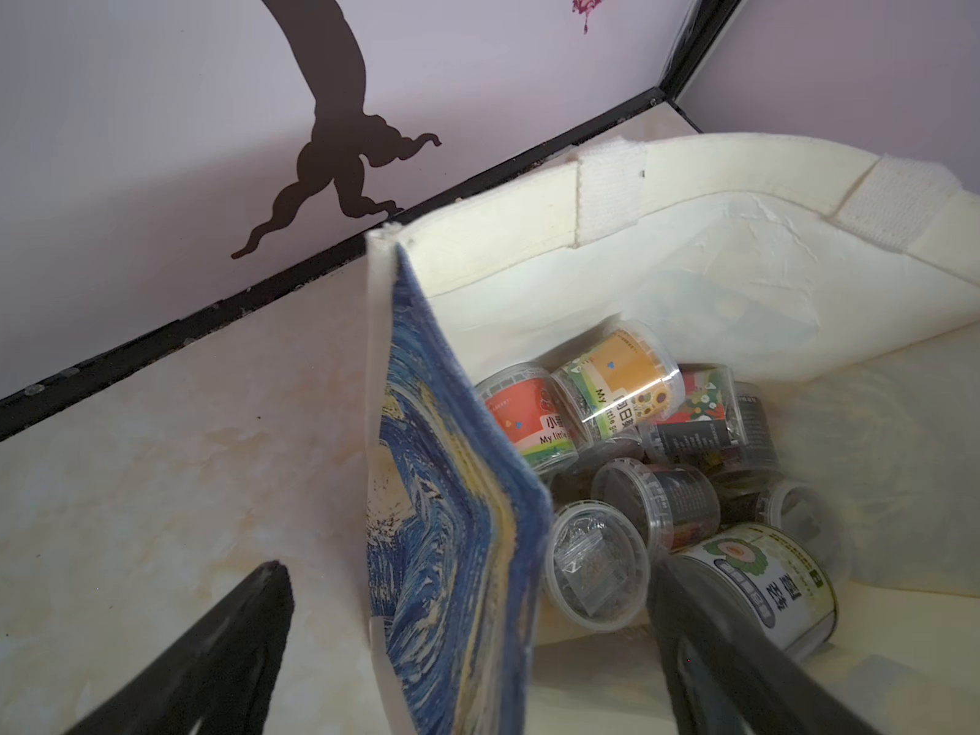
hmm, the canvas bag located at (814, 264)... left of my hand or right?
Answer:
right
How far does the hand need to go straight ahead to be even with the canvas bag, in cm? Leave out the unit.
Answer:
16.5
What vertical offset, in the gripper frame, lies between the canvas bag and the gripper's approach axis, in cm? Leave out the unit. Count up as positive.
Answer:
+2.6
